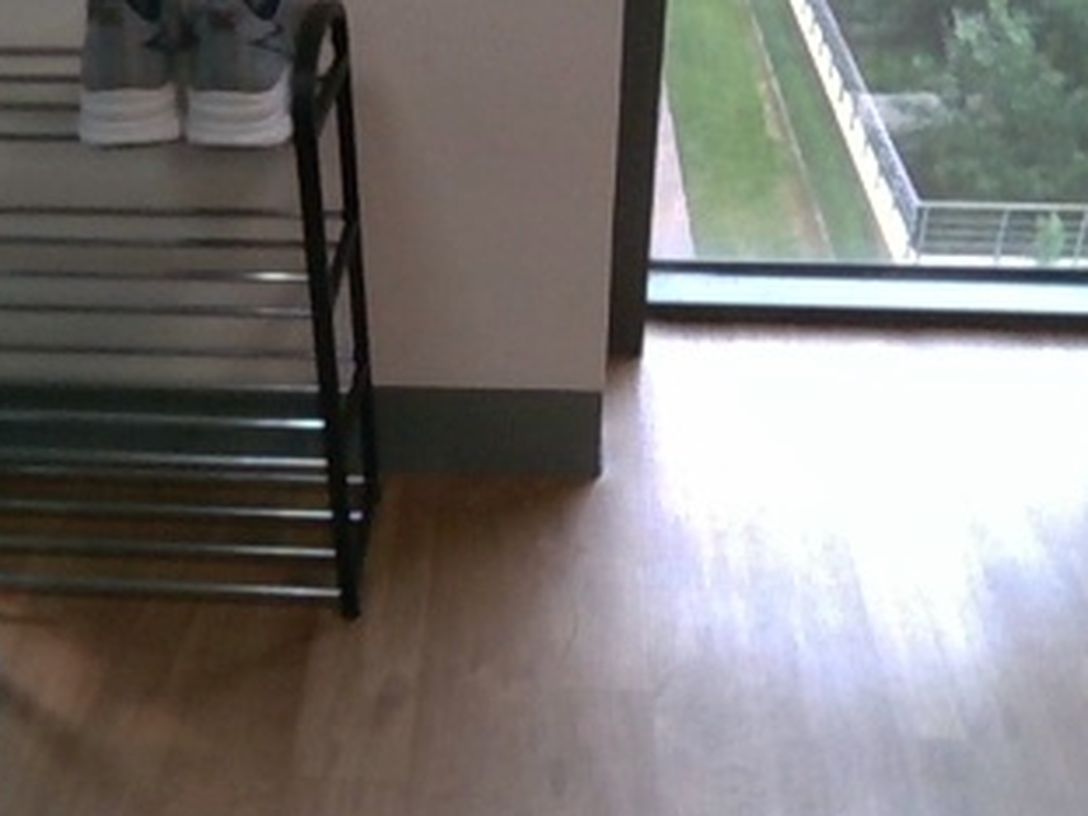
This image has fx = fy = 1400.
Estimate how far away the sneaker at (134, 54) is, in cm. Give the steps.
True size ≈ 6.9 cm
Endpoints: (85, 54), (180, 54)
Size in pixels = 180 - 85 = 95 px
Depth = focal length × true size / size in pixels = 1400 × 6.9 / 95 = 101.7 cm
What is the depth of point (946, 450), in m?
1.47
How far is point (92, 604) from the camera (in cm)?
125.7
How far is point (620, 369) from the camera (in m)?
1.59
